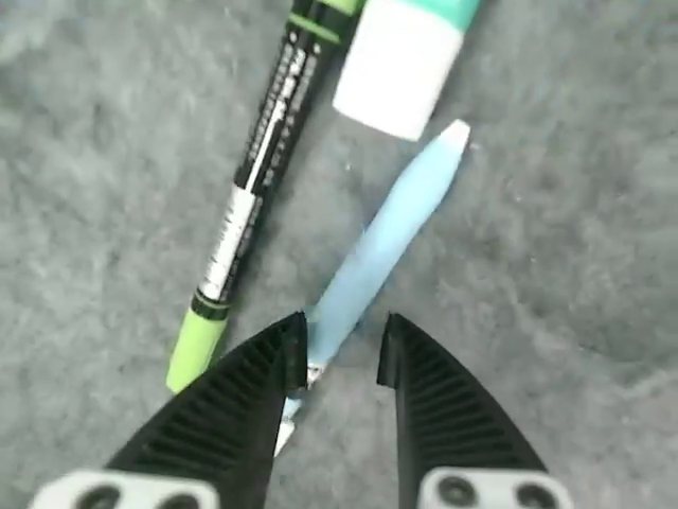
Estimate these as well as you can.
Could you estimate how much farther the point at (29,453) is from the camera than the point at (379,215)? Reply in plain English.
3.2 cm farther.
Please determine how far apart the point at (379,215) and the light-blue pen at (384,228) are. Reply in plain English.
Around 0.4 cm.
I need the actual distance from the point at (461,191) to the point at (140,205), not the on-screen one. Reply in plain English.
8.0 cm or so.
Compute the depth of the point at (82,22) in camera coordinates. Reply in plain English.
It's roughly 10.6 cm from the lens.
